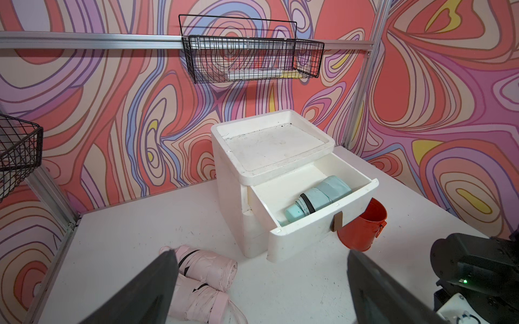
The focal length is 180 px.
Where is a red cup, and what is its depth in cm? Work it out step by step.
Position in the image: (359, 232)
Edges: (346, 246), (385, 209)
Apparent size = √((385 - 346)² + (246 - 209)²) = 54 px
Actual size ≈ 13.9 cm
Depth = focal length × actual size / apparent size = 180 × 13.9 / 54 = 46.3 cm
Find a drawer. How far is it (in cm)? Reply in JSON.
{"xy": [272, 196], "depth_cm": 42.1}
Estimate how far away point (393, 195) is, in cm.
67.4
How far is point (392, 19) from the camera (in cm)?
71.2
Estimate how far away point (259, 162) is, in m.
0.396
